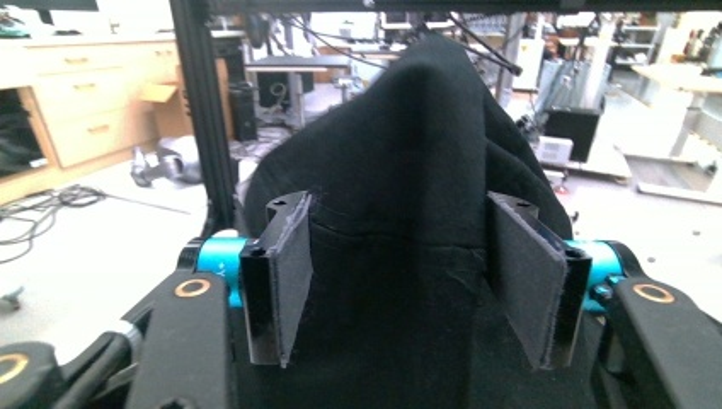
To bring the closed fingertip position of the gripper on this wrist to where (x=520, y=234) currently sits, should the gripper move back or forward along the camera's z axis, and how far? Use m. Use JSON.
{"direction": "back", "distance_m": 0.030}

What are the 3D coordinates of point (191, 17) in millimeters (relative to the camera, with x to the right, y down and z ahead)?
(-506, -556, 1094)

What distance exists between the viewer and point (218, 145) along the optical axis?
4.134 ft

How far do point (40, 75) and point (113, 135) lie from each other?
1.777 ft

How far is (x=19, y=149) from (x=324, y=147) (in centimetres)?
289.6

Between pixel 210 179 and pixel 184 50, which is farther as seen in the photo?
pixel 210 179

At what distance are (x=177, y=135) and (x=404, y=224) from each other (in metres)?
3.049

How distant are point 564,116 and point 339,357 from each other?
2.956 m

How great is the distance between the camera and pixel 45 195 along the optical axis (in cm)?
221.9

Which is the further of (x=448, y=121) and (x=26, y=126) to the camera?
(x=26, y=126)

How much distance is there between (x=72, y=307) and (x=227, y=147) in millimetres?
842

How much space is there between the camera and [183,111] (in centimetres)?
268.0

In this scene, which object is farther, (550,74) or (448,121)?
(550,74)

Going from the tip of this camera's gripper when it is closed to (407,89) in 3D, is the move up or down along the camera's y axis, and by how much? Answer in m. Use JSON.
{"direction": "up", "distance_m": 0.045}

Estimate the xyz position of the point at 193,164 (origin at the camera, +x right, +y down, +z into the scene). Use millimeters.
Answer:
(-1009, -240, 2213)

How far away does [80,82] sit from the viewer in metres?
2.367

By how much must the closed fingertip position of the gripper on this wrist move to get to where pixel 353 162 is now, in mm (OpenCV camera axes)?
(-12, -22, 17)

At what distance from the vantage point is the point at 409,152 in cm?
12.4

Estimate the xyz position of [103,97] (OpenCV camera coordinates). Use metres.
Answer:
(-1.769, -0.728, 2.510)

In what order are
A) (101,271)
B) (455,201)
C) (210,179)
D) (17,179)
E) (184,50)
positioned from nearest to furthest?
(455,201), (184,50), (210,179), (101,271), (17,179)

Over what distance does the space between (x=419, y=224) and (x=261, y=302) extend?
0.207 ft

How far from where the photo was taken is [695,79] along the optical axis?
2410mm

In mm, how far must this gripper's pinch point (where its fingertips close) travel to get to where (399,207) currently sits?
15

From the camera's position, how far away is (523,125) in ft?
9.790

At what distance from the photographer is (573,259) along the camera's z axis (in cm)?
6.9

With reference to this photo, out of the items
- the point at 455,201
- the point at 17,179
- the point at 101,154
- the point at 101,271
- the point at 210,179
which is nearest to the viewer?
the point at 455,201

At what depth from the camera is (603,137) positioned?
131.67 inches
